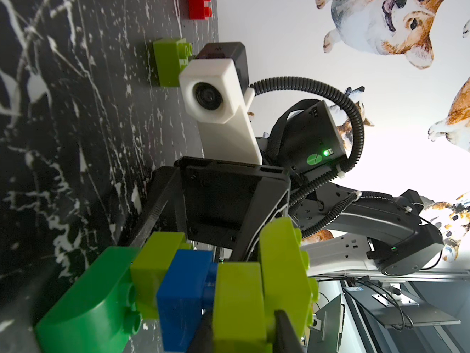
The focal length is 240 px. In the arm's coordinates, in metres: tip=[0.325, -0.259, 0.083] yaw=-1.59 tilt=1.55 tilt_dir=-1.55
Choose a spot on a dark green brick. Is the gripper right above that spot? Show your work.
Dark green brick: at (83, 316)
Going straight down, the gripper lands at: (242, 320)
Offset right in the picture ≈ -0.005 m
Offset up in the picture ≈ 0.007 m
Picture right, in the arm's axes = (cos(yaw), sin(yaw)) = (cos(-1.59), sin(-1.59)) = (-0.019, -1.000)
Picture up, in the arm's axes = (-sin(yaw), cos(yaw)) = (1.000, -0.019)
Move = offset right × picture right + offset up × picture up = -0.005 × (-0.019, -1.000) + 0.007 × (1.000, -0.019) = (0.007, 0.005) m
New position = tip + move = (0.325, -0.259) + (0.007, 0.005) = (0.332, -0.254) m
Length of the move = √(0.007² + 0.005²) = 0.009 m
Lined up (within 0.02 m)? 0.009 < 0.02, so yes
